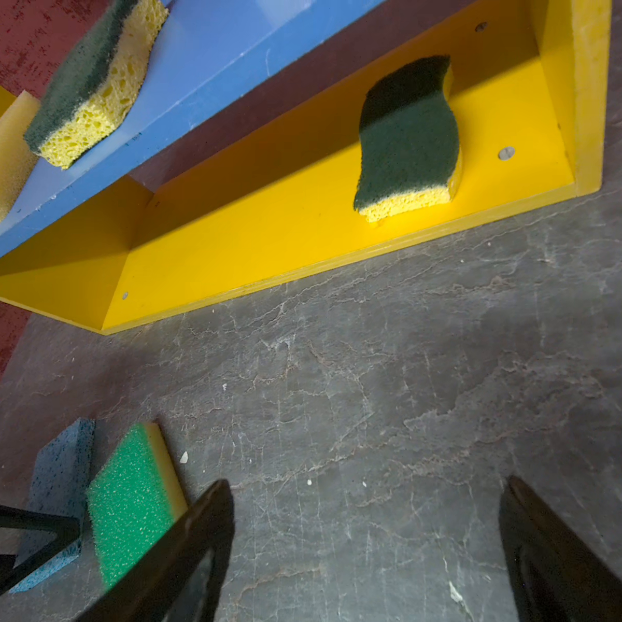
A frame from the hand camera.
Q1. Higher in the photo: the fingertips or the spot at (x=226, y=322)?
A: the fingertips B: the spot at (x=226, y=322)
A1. B

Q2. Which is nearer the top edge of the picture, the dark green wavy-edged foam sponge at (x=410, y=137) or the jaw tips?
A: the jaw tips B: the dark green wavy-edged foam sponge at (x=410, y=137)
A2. B

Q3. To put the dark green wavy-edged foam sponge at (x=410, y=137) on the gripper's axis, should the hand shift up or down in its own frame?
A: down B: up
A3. B

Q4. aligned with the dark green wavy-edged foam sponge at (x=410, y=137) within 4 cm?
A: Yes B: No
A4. B

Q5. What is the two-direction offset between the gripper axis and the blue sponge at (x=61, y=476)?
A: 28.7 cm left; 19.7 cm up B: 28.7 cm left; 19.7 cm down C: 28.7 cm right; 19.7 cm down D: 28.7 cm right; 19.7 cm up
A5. B

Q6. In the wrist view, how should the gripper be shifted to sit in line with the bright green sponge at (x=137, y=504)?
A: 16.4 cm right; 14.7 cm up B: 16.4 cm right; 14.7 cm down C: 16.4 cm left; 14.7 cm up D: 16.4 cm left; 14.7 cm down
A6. D

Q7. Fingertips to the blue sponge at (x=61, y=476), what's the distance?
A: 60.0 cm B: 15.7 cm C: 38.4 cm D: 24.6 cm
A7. C

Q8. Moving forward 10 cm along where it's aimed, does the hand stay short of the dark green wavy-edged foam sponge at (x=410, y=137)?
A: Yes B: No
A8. A

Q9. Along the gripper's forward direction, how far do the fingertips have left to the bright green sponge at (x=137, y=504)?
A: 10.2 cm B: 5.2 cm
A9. A

